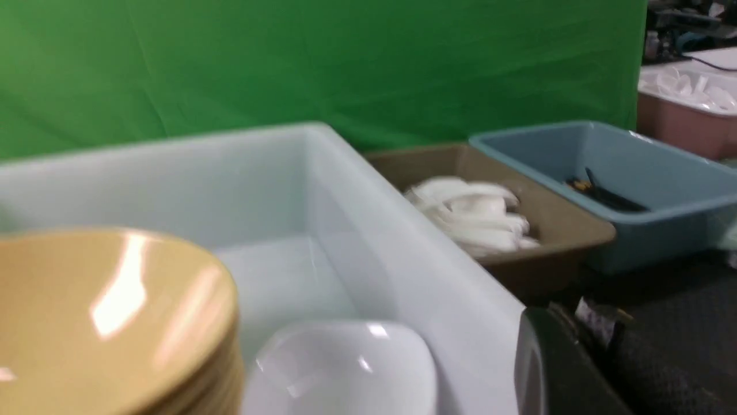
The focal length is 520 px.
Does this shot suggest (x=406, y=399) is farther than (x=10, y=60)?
No

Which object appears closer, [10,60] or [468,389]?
[468,389]

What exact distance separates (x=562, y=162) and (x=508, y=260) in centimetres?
40.6

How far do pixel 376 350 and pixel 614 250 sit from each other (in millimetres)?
306

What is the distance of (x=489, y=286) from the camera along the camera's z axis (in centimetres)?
32.7

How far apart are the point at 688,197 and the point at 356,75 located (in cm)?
45.9

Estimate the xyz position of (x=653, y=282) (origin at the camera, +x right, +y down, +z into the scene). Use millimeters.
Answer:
(315, 76, 583)

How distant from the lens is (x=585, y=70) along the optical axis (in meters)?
0.823

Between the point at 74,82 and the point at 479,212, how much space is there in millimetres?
484

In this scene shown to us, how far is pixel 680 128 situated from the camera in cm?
92.8

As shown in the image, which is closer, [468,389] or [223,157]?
[468,389]

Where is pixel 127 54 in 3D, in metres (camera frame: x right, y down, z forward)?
(-0.276, -0.181, 0.592)

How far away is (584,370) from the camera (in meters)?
0.090

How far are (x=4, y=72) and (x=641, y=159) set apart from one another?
797 millimetres

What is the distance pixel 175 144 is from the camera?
0.606 metres

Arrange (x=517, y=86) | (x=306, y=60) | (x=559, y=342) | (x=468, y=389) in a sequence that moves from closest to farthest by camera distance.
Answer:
(x=559, y=342) → (x=468, y=389) → (x=306, y=60) → (x=517, y=86)

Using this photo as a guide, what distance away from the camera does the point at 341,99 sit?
2.295 feet

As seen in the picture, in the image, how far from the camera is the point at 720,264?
0.607 meters

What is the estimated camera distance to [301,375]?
1.266ft

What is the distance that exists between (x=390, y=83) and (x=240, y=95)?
0.203 m

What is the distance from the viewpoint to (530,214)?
0.623 meters

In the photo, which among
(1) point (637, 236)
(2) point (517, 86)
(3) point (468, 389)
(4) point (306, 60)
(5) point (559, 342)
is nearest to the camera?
(5) point (559, 342)

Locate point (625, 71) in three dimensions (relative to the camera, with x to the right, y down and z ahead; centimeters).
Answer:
(41.5, -23.3, 85.3)
